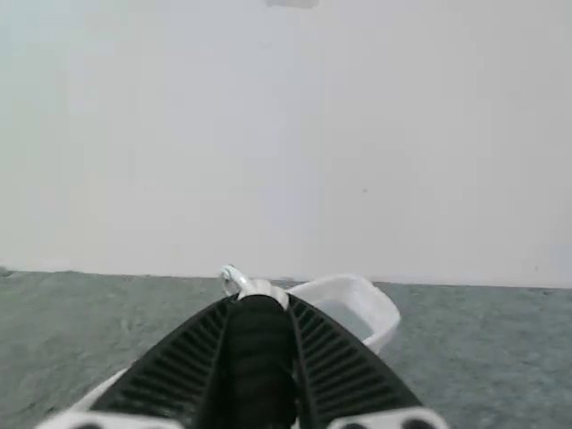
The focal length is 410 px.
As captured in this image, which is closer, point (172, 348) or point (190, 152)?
point (172, 348)

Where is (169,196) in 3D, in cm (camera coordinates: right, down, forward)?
(-14.4, -2.2, 50.5)

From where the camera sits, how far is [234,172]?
48.8 centimetres

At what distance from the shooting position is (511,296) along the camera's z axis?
18.49 inches

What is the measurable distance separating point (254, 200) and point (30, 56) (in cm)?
30.4

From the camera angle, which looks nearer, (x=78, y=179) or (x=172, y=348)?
(x=172, y=348)

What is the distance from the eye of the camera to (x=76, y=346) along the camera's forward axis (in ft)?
1.404

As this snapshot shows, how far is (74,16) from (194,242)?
28.6cm

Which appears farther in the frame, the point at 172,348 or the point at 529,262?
the point at 529,262

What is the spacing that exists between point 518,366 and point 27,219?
592 mm

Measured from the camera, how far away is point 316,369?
0.091 meters

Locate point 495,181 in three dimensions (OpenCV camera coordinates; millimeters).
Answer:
(240, -37, 463)

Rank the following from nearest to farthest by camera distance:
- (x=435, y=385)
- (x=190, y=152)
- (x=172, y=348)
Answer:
(x=172, y=348), (x=435, y=385), (x=190, y=152)

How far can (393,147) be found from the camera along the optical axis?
1.510ft

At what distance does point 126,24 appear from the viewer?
0.446 metres

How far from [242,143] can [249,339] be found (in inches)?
15.30

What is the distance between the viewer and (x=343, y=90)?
1.449 ft

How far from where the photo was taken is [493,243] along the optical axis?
490 millimetres

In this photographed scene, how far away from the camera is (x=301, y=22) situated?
1.374ft

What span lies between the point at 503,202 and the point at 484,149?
0.230 ft

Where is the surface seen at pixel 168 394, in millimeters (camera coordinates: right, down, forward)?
(-24, 36, 83)

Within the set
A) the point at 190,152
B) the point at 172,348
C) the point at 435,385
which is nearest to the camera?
the point at 172,348

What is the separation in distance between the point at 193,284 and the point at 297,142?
22.1cm
